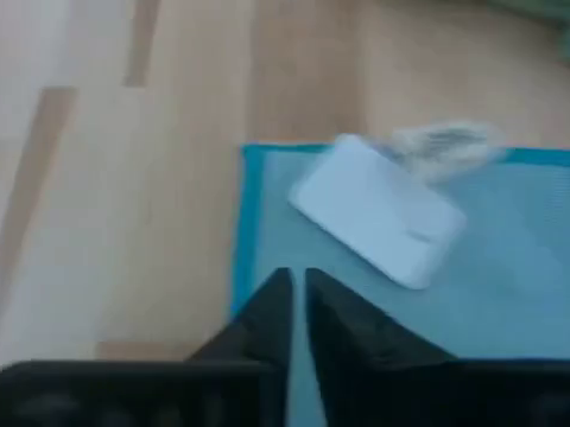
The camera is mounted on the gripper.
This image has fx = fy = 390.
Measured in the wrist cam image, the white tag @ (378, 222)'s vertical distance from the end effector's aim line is 0.8 centimeters up.
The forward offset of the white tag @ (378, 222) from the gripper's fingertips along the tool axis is 2.5 centimeters.
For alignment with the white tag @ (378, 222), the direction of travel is right.
